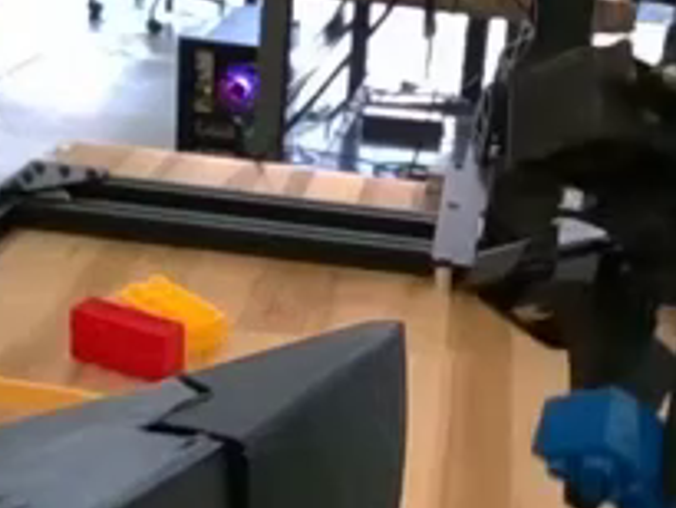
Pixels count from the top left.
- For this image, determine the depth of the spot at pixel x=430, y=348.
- about 678 millimeters
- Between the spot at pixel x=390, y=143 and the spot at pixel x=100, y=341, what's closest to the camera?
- the spot at pixel x=100, y=341
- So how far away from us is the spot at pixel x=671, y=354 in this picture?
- about 360 millimeters
